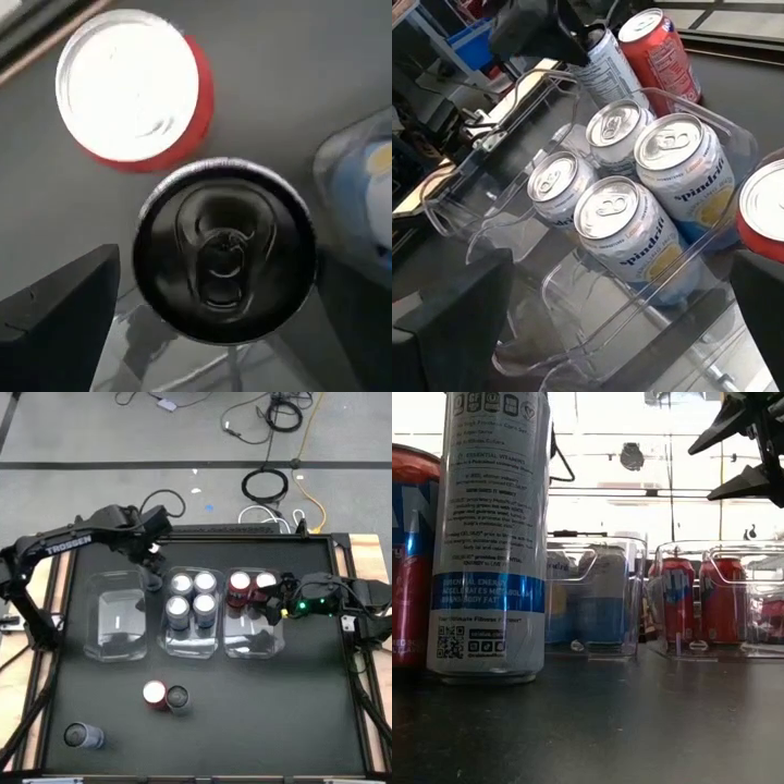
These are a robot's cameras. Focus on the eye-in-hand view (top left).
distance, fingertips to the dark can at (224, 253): 10 mm.
